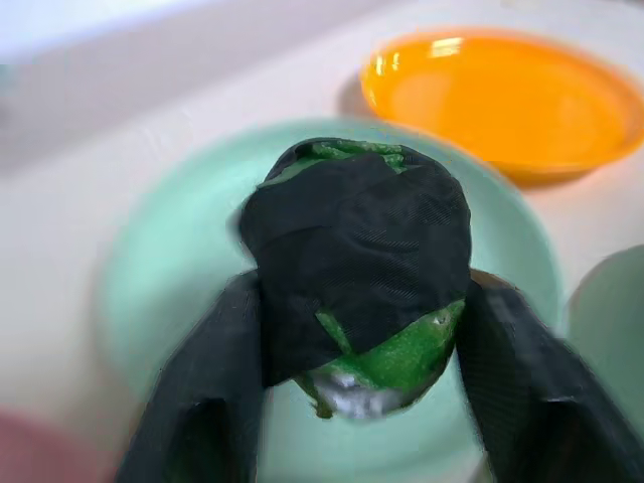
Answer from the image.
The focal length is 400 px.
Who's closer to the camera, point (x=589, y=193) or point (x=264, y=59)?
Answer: Point (x=589, y=193).
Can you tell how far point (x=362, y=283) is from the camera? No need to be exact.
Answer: 3 inches.
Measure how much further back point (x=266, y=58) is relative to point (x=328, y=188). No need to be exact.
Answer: 11 inches.
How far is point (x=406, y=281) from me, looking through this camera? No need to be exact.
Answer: 3 inches.
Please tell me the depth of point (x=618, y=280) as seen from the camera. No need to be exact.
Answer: 7 inches.
